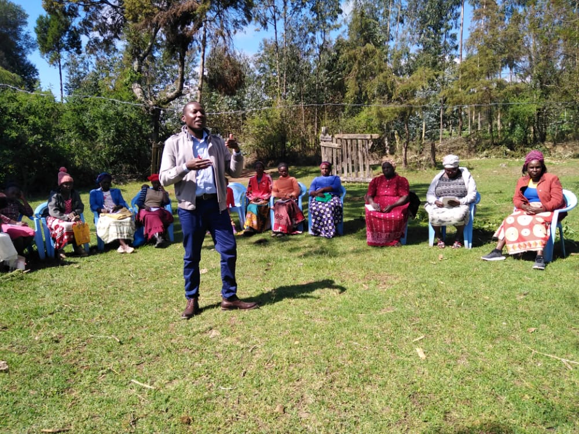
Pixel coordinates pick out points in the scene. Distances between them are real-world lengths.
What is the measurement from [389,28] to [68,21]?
2136 centimetres

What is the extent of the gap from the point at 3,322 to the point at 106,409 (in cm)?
210

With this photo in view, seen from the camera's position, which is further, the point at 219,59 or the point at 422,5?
the point at 422,5

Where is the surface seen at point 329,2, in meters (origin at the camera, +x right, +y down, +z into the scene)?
(2.28, -12.15, 23.62)

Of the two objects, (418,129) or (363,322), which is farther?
(418,129)

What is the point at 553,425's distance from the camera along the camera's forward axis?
2.46 meters

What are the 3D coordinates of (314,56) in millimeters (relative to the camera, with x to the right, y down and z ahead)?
(1485, -9699, 25188)

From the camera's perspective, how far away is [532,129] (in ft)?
67.1

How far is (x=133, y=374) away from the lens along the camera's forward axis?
318cm

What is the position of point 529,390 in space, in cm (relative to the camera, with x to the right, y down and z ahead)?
(161, 116, 279)

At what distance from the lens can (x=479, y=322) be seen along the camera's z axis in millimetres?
3752

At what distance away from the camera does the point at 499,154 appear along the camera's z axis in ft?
63.6

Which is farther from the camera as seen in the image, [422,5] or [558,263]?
[422,5]

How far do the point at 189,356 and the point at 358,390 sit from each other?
4.57 feet

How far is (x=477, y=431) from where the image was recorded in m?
2.45

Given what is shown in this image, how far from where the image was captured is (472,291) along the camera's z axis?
176 inches

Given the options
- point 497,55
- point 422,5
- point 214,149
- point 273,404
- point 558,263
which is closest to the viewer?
point 273,404

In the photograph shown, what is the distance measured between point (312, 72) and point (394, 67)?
5239 millimetres

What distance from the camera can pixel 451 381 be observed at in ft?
9.59

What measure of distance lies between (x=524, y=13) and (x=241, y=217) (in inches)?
790

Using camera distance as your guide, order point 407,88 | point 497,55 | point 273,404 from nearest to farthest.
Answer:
point 273,404, point 407,88, point 497,55

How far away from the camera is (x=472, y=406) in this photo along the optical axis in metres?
2.66

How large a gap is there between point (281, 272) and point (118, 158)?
45.3 ft
